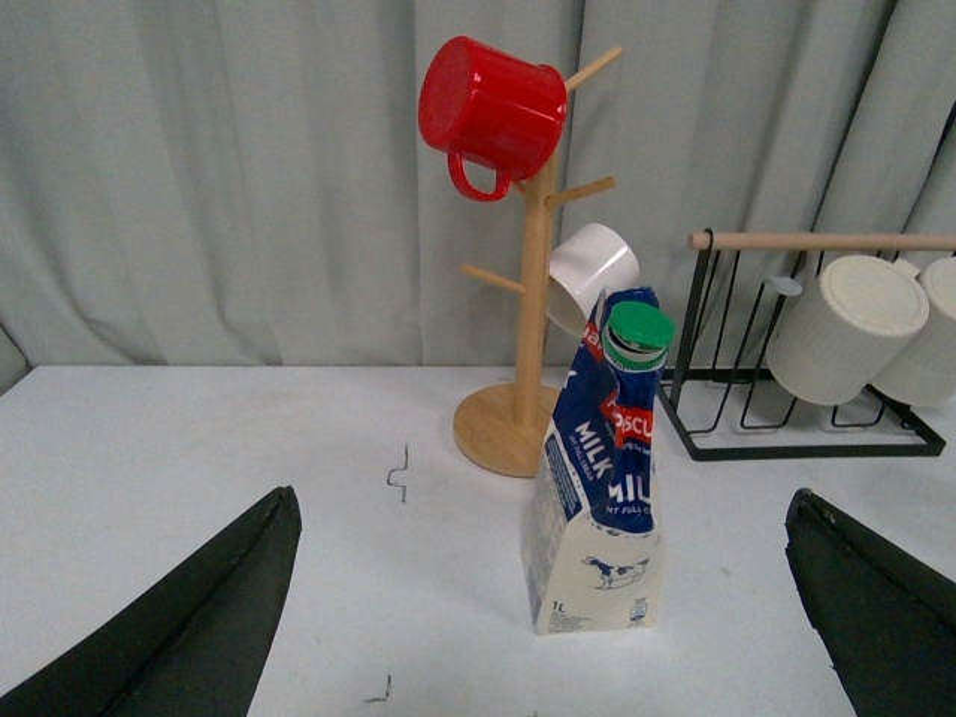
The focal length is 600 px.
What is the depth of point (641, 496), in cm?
28.3
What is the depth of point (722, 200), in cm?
52.9
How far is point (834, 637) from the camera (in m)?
0.088
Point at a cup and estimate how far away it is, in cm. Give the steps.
Pixel: (493, 108)
Opposite edges: (462, 193), (510, 55)
Size in the image = √((510 - 462)² + (193 - 55)²) = 146 px
True size ≈ 8.4 cm
Depth = focal length × true size / size in the image = 600 × 8.4 / 146 = 34.5 cm
